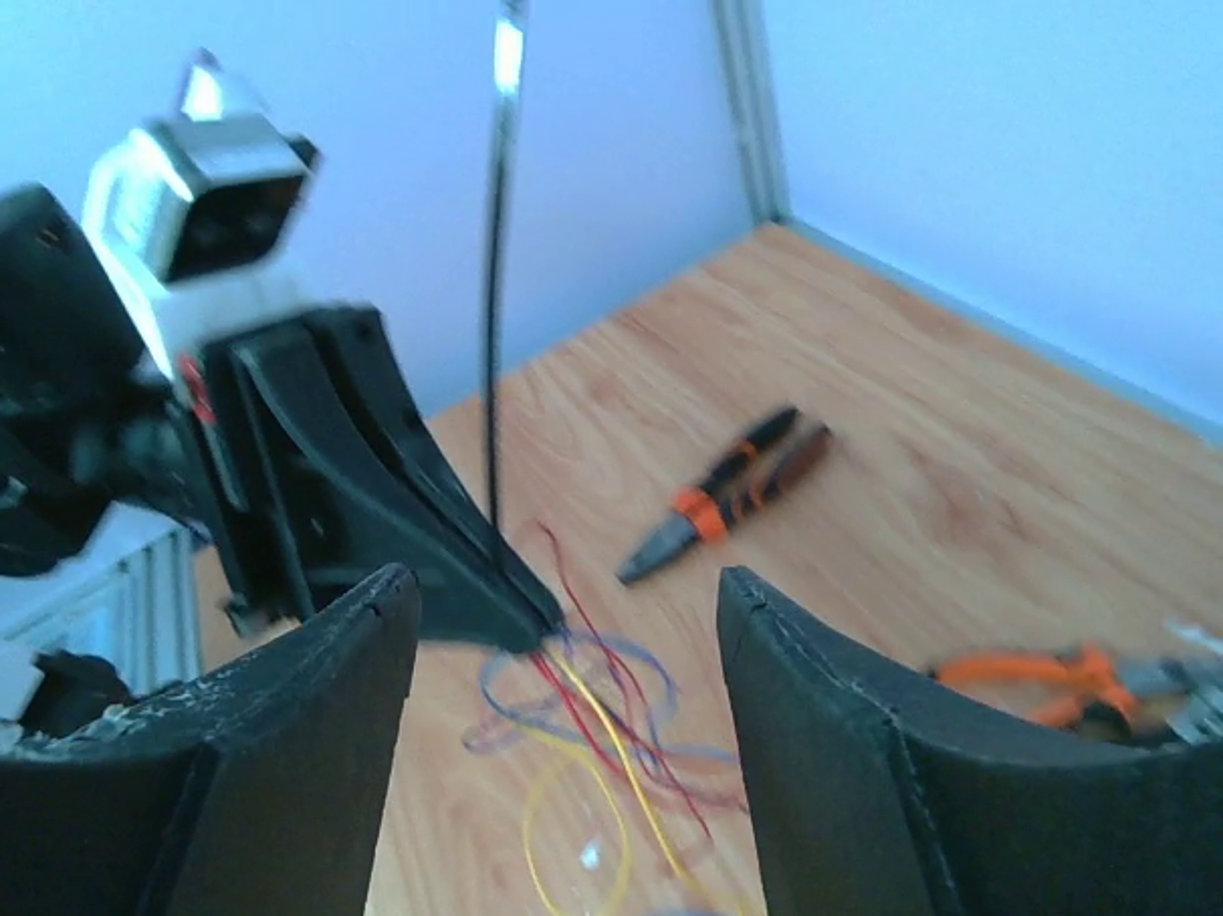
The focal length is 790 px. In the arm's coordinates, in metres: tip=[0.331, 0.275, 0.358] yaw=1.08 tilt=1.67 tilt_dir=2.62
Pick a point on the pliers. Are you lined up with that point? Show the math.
Pliers: at (1104, 687)
Spot straight below the gripper: below the picture
Gap right in the picture ~ 0.199 m
Gap up in the picture ~ 0.126 m
Picture right, in the arm's axes = (cos(yaw), sin(yaw)) = (cos(1.08), sin(1.08)) = (0.471, 0.882)
Picture up, in the arm's axes = (-sin(yaw), cos(yaw)) = (-0.882, 0.471)
Move = gap right * picture right + gap up * picture up = 0.199 * (0.471, 0.882) + 0.126 * (-0.882, 0.471) = (-0.017, 0.235) m
Target = tip + move = (0.331, 0.275) + (-0.017, 0.235) = (0.314, 0.510) m
Length of the move = sqrt((-0.017)**2 + 0.235**2) = 0.236 m
Lined up (within 0.02 m)? 0.236 >= 0.02, so no
